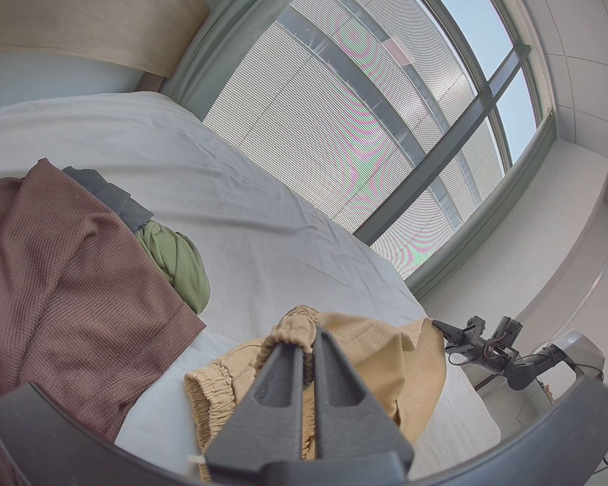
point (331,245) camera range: 0.815 metres.
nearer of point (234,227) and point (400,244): Point (234,227).
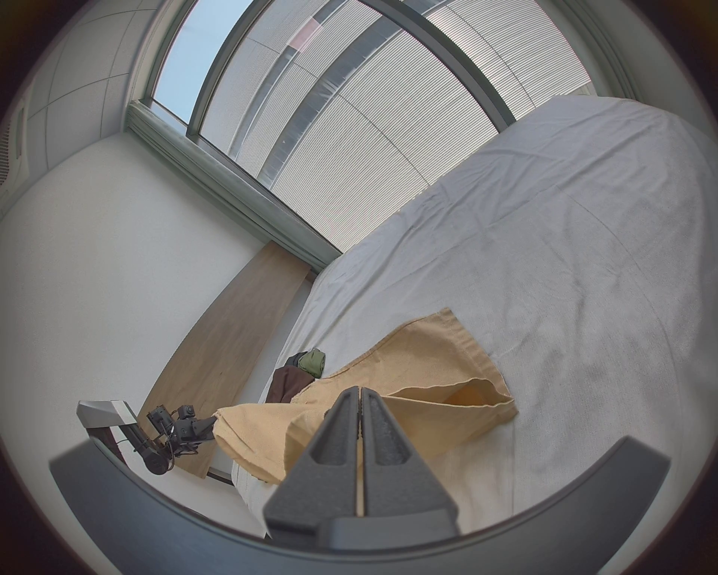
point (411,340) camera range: 0.369 metres.
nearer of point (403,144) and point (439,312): Point (439,312).
